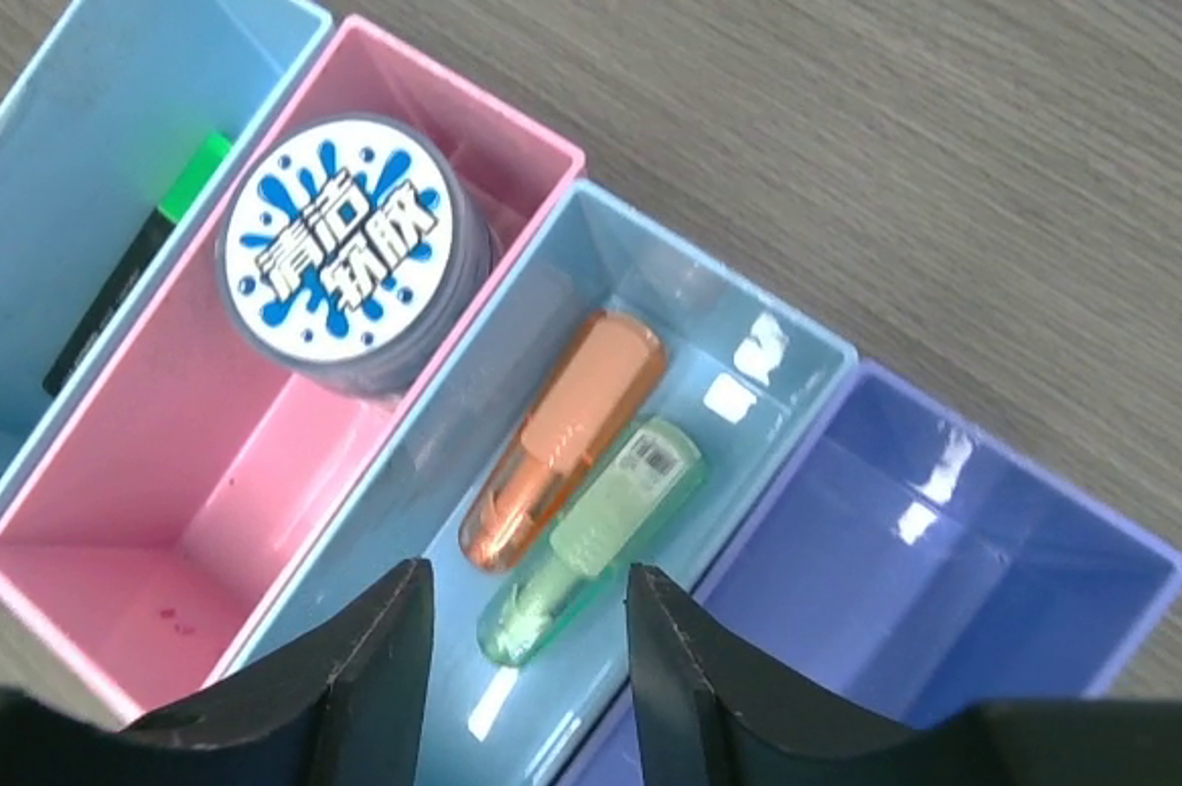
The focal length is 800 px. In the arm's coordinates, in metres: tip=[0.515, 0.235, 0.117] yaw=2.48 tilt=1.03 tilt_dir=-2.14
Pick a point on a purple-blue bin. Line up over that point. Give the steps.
Purple-blue bin: pixel (911, 566)
Going straight down, the gripper lands at: (577, 589)
Error right in the image ≈ 0.092 m
Error up in the image ≈ 0.007 m
Image right, in the arm's axes = (cos(yaw), sin(yaw)) = (cos(2.48), sin(2.48)) = (-0.789, 0.614)
Image up, in the arm's axes = (-sin(yaw), cos(yaw)) = (-0.614, -0.789)
Move = error right * image right + error up * image up = 0.092 * (-0.789, 0.614) + 0.007 * (-0.614, -0.789) = (-0.077, 0.051) m
New position = tip + move = (0.515, 0.235) + (-0.077, 0.051) = (0.438, 0.286) m
Distance to move = sqrt((-0.077)^2 + 0.051^2) = 0.092 m
Already lined up (within 0.02 m)? 0.092 >= 0.02, so no
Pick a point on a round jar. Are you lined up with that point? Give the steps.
Round jar: pixel (357, 244)
Going straight down, the gripper lands at: (577, 589)
Error right in the image ≈ -0.044 m
Error up in the image ≈ 0.078 m
Image right, in the arm's axes = (cos(yaw), sin(yaw)) = (cos(2.48), sin(2.48)) = (-0.789, 0.614)
Image up, in the arm's axes = (-sin(yaw), cos(yaw)) = (-0.614, -0.789)
Move = error right * image right + error up * image up = -0.044 * (-0.789, 0.614) + 0.078 * (-0.614, -0.789) = (-0.013, -0.089) m
New position = tip + move = (0.515, 0.235) + (-0.013, -0.089) = (0.502, 0.146) m
Distance to move = sqrt((-0.013)^2 + (-0.089)^2) = 0.090 m
Lined up (within 0.02 m)? 0.090 >= 0.02, so no
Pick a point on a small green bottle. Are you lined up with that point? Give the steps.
Small green bottle: pixel (649, 477)
Going straight down, the gripper lands at: (577, 589)
Error right in the image ≈ 0.020 m
Error up in the image ≈ 0.031 m
Image right, in the arm's axes = (cos(yaw), sin(yaw)) = (cos(2.48), sin(2.48)) = (-0.789, 0.614)
Image up, in the arm's axes = (-sin(yaw), cos(yaw)) = (-0.614, -0.789)
Move = error right * image right + error up * image up = 0.020 * (-0.789, 0.614) + 0.031 * (-0.614, -0.789) = (-0.035, -0.012) m
New position = tip + move = (0.515, 0.235) + (-0.035, -0.012) = (0.480, 0.223) m
Distance to move = sqrt((-0.035)^2 + (-0.012)^2) = 0.037 m
Lined up (within 0.02 m)? 0.037 >= 0.02, so no
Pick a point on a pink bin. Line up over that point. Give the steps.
Pink bin: pixel (203, 464)
Going straight down, the gripper lands at: (577, 589)
Error right in the image ≈ -0.121 m
Error up in the image ≈ 0.039 m
Image right, in the arm's axes = (cos(yaw), sin(yaw)) = (cos(2.48), sin(2.48)) = (-0.789, 0.614)
Image up, in the arm's axes = (-sin(yaw), cos(yaw)) = (-0.614, -0.789)
Move = error right * image right + error up * image up = -0.121 * (-0.789, 0.614) + 0.039 * (-0.614, -0.789) = (0.072, -0.105) m
New position = tip + move = (0.515, 0.235) + (0.072, -0.105) = (0.587, 0.130) m
Distance to move = sqrt(0.072^2 + (-0.105)^2) = 0.127 m
Already lined up (within 0.02 m)? 0.127 >= 0.02, so no
